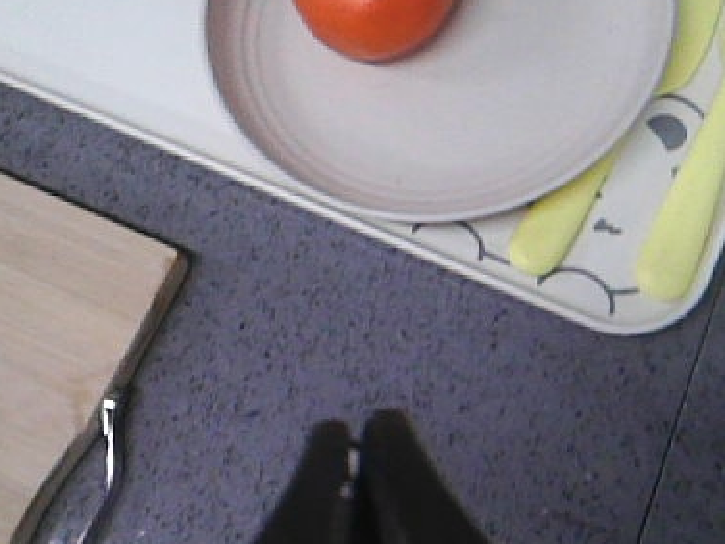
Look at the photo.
(1) From where this photo was taken, how far away is the spot at pixel (x=189, y=106)?
[A] 42 cm
[B] 71 cm
Solution: [A] 42 cm
(2) Tell me the distance from the viewpoint to the spot at pixel (x=493, y=248).
[A] 39 cm
[B] 70 cm
Solution: [A] 39 cm
(3) Depth reading at the spot at pixel (x=477, y=118)?
[A] 41 cm
[B] 89 cm
Solution: [A] 41 cm
(4) Is the spot at pixel (x=535, y=325) at less than 20 cm from the camera?
[A] Yes
[B] No
Solution: [B] No
